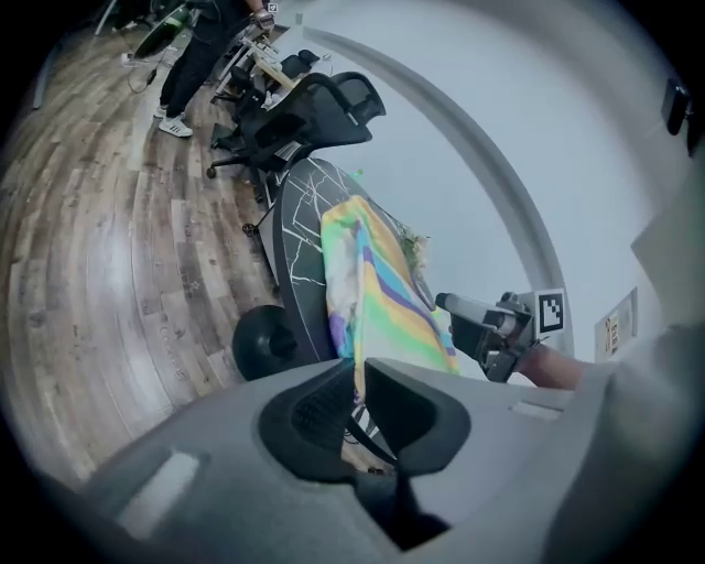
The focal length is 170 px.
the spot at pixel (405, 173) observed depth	1.008 metres
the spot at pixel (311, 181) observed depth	0.227 metres
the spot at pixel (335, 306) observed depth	0.134 metres
